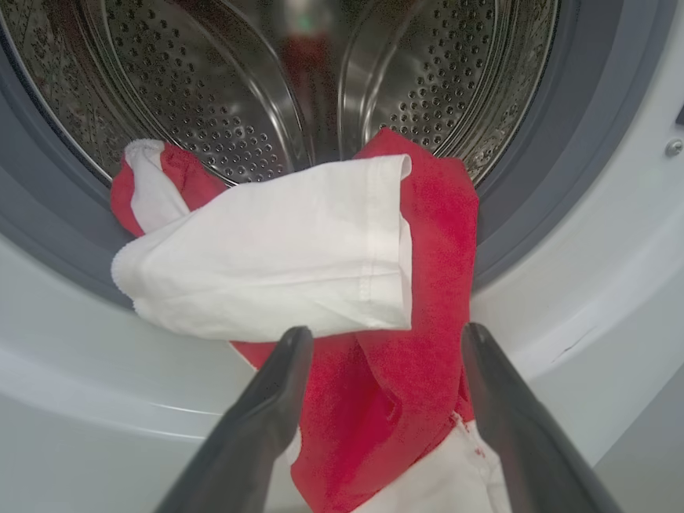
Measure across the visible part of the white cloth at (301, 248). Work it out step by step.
Real span ≈ 13.5 cm
Edge pixels: (118, 252), (410, 247)
Apparent span = sqrt((410 - 118)^2 + (252 - 247)^2) = 292 px
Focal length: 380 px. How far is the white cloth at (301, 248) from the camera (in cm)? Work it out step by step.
Depth = focal length * real span / apparent span = 380 * 13.5 / 292 = 17.6 cm
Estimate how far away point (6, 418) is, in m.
0.216
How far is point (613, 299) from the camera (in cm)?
23.9
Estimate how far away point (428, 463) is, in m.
0.211
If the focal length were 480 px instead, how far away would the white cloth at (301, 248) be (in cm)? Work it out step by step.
Depth = focal length * real span / apparent span = 480 * 13.5 / 292 = 22.2 cm
